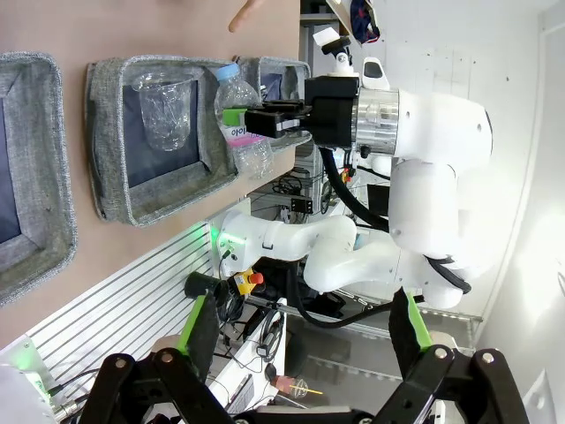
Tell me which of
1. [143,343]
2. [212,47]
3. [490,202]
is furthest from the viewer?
[490,202]

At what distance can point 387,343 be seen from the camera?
10.687 ft

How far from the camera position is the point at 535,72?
7.926 ft

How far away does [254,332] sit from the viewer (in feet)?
3.670

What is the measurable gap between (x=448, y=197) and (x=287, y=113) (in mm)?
231

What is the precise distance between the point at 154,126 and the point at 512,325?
340.3 centimetres

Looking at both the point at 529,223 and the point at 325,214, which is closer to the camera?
the point at 325,214

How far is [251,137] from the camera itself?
424 millimetres

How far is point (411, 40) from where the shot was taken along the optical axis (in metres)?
2.894

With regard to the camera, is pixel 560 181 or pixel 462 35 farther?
pixel 462 35

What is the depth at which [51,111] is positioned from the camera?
0.795ft

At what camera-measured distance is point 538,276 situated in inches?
87.89

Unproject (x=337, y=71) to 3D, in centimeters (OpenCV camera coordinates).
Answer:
(6.3, -17.9, 36.4)

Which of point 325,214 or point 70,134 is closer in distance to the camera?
point 70,134

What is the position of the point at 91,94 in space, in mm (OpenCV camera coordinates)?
(-246, -155, 330)

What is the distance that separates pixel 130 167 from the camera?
1.454 ft

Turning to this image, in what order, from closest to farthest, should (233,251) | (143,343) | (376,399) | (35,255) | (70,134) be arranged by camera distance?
(35,255) < (70,134) < (143,343) < (233,251) < (376,399)

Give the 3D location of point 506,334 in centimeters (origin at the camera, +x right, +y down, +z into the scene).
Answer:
(222.9, 118.9, 256.2)

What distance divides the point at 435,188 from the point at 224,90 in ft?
1.002

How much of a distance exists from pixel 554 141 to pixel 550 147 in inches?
4.17

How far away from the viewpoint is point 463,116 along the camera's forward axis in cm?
32.0

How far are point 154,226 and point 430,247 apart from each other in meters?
0.441

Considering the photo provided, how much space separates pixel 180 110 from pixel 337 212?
182.7cm
